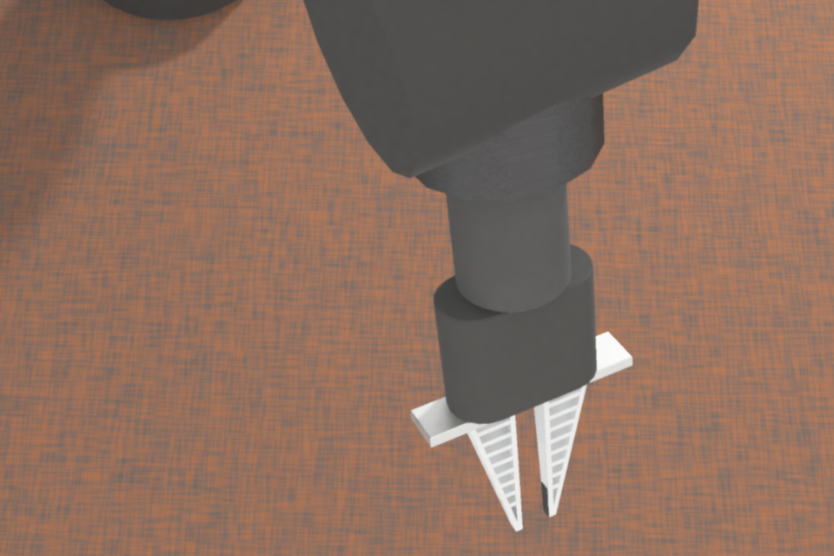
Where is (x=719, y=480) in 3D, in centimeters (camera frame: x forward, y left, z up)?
(83.6, -17.6, -11.8)

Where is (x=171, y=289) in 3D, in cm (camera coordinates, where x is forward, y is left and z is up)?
(88.0, 15.0, -0.7)

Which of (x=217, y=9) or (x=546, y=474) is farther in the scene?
(x=217, y=9)

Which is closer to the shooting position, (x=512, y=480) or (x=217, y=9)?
(x=512, y=480)

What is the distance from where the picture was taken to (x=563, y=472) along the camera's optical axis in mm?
708

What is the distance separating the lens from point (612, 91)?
0.946m

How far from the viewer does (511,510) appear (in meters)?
0.707

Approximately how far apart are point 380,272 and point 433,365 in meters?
0.069

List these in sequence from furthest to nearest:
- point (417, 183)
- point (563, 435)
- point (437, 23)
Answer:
1. point (417, 183)
2. point (563, 435)
3. point (437, 23)

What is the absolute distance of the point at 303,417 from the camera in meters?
0.847

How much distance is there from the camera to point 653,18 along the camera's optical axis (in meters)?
0.516

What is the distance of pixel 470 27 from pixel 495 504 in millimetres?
403

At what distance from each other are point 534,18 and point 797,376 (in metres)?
0.440

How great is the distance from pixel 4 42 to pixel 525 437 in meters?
0.434

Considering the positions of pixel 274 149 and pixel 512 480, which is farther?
pixel 274 149

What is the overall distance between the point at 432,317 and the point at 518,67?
1.275 ft

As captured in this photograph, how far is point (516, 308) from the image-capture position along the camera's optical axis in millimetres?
607

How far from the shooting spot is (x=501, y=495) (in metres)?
0.697

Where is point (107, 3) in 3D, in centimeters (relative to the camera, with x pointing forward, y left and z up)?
(96.3, 20.8, 18.4)

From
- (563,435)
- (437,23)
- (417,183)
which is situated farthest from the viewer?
(417,183)

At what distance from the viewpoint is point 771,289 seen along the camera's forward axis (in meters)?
0.888

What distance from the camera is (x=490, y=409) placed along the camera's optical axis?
0.642 meters

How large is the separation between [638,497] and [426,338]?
0.517 feet
